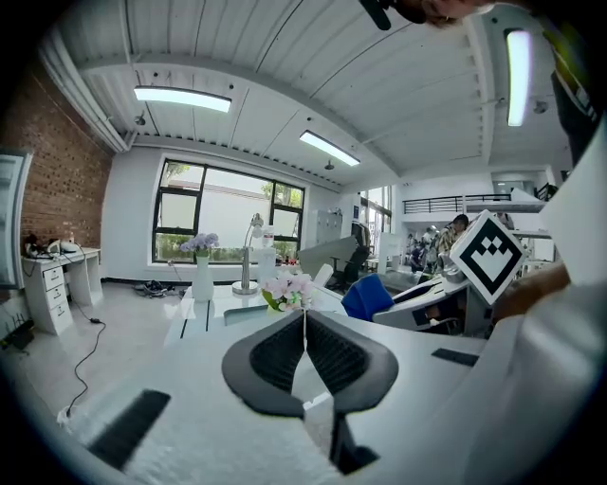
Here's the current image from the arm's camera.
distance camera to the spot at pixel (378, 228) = 16.9 ft.
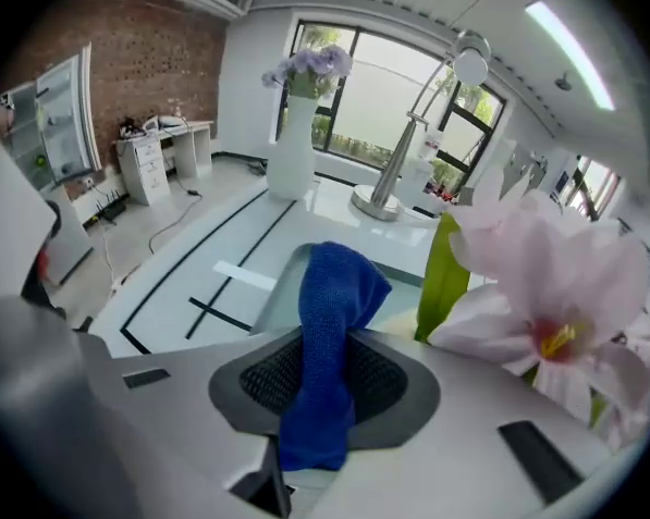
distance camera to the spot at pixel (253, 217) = 0.9 ft.
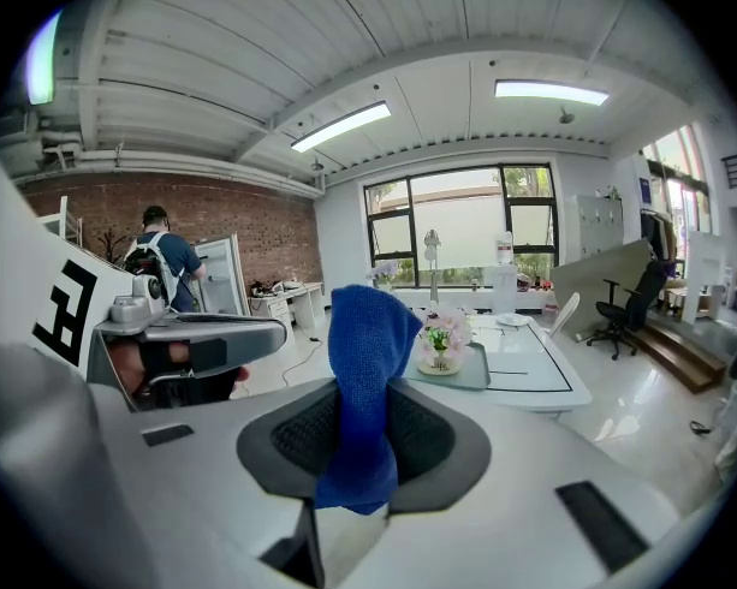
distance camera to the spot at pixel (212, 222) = 6.5 ft.
